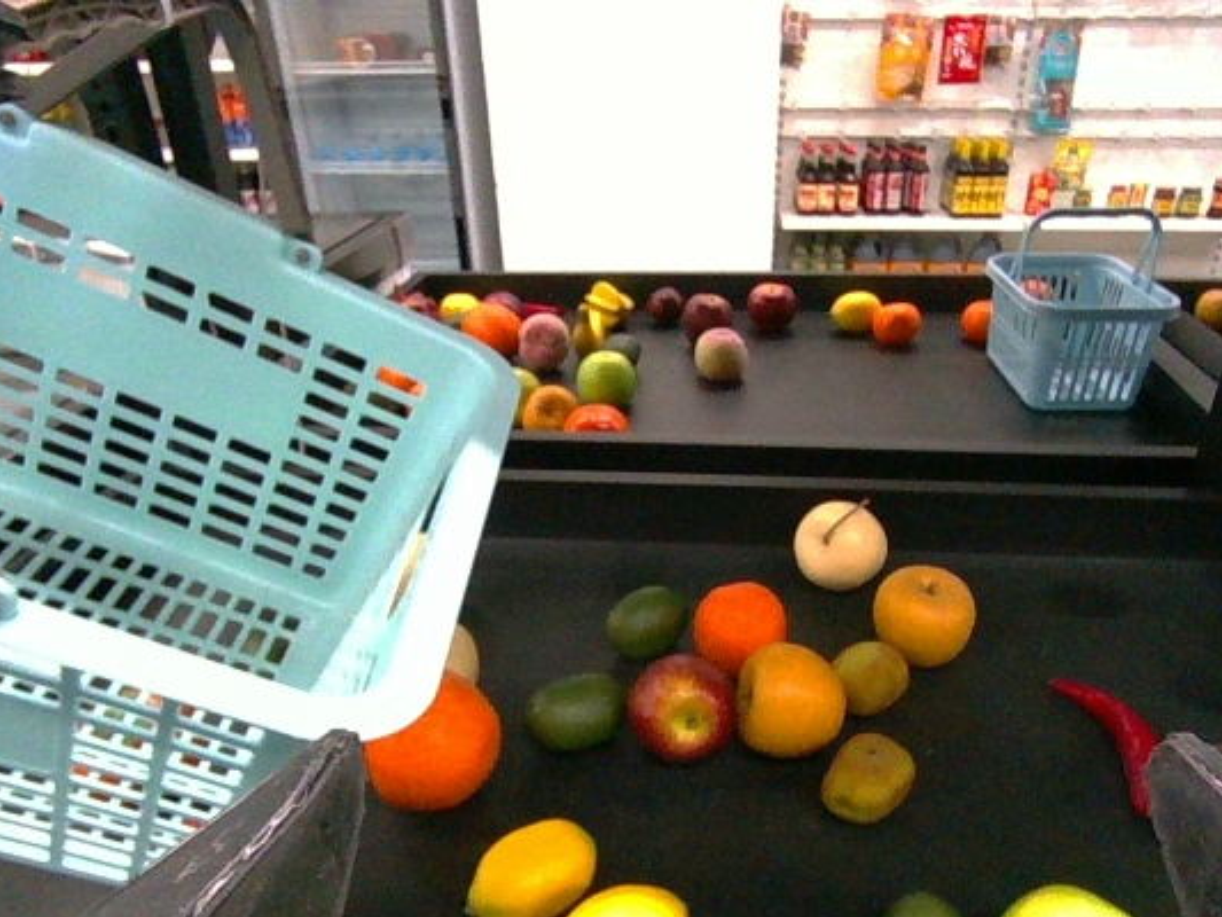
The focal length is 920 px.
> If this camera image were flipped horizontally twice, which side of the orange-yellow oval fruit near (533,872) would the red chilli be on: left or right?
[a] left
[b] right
b
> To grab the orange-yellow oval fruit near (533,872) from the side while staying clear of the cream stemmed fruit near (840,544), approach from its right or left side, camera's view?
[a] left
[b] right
a
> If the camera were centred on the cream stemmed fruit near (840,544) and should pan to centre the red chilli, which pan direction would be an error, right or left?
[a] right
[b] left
b
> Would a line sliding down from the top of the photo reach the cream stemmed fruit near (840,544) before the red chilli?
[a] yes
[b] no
a
